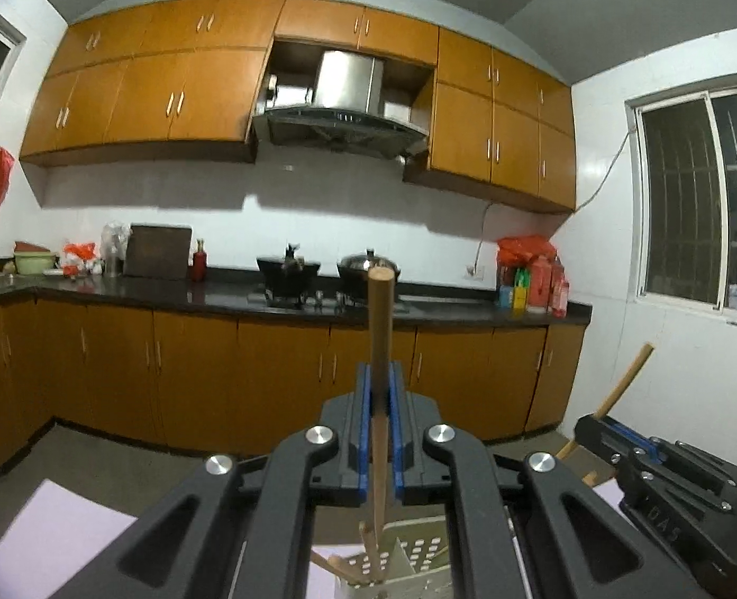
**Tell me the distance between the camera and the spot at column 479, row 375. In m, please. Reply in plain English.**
1.52 meters from the camera.

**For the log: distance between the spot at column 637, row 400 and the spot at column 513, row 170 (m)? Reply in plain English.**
Approximately 1.49 meters.

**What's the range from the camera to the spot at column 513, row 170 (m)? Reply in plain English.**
Approximately 1.63 meters.

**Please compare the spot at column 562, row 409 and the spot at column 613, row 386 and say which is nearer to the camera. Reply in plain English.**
That would be the spot at column 613, row 386.

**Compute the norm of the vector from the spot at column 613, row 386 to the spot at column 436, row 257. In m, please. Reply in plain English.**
Roughly 1.38 meters.

